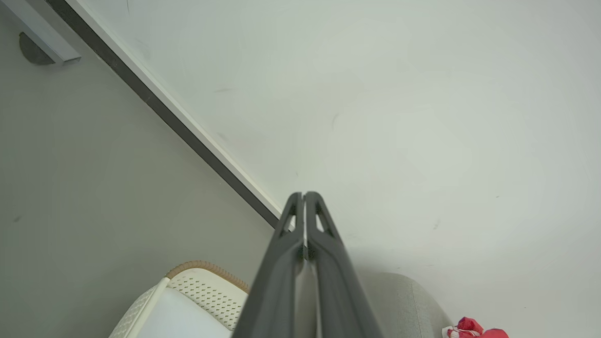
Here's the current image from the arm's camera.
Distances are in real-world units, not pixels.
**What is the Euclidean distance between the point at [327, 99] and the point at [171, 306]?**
510 millimeters

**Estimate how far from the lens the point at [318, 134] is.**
619 millimeters

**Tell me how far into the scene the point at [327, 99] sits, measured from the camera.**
570 millimeters

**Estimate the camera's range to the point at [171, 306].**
412 millimeters

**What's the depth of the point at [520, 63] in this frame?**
472 millimeters

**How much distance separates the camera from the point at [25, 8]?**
421 millimeters

